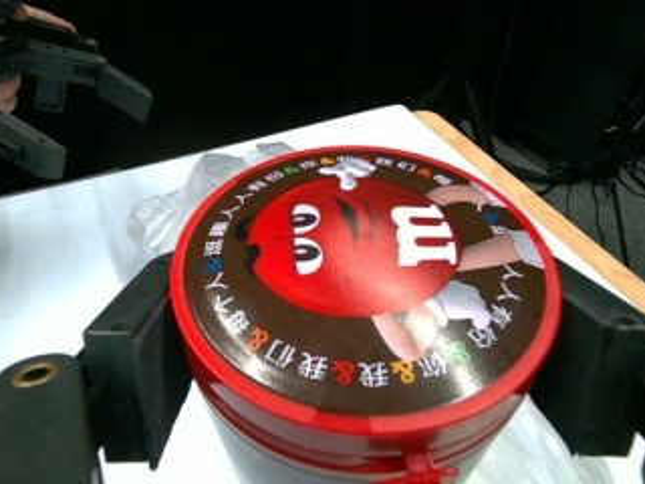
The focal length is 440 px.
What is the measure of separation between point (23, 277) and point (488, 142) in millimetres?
1421

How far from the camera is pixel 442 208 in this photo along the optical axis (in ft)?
0.28

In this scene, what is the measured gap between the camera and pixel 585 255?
421 mm

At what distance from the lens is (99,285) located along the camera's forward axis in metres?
0.36

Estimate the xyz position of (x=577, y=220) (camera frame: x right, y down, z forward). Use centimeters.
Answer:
(82.4, -6.9, 143.1)

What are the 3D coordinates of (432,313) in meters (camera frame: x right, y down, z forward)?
(0.017, 0.011, 0.068)

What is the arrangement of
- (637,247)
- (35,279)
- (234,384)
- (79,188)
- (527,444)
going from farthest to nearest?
(637,247) → (79,188) → (35,279) → (527,444) → (234,384)

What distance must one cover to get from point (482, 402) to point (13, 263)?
0.43 meters

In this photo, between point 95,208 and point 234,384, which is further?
point 95,208

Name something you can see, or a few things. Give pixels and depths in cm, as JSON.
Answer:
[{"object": "round red-lidded candy tin", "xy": [359, 303], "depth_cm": 6.9}]

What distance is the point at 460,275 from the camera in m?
0.07

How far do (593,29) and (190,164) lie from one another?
1.36 metres

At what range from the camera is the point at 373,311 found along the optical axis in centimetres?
6.8

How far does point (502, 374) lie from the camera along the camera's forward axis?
0.203ft

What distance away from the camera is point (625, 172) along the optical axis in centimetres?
161.9

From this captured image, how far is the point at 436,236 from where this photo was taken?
79 millimetres

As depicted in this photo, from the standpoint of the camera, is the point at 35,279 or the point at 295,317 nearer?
the point at 295,317

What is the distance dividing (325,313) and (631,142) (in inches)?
74.73
